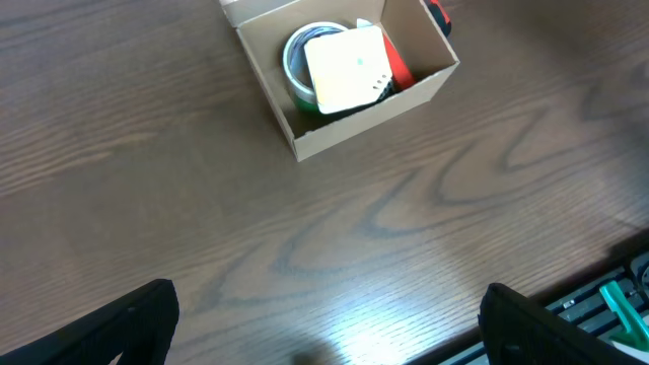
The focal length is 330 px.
Operator: Taking depth into account, what's the distance between the point at (195, 129) and the point at (487, 117)? Roughly is fine. Tell me briefly.
Robot: Somewhere around 38 cm.
Operator: depth from camera for the point at (332, 307)
Roughly is fine. Tell me briefly.
Robot: Somewhere near 39 cm.
Operator: Let me check the distance from the point at (546, 184) to the point at (332, 307). Roughly is fine. Tell me briefly.
Robot: ~31 cm
Operator: What's the depth of the point at (487, 117) in this frame? Roughly is fine. Tell me briefly.
Robot: 43 cm from the camera.
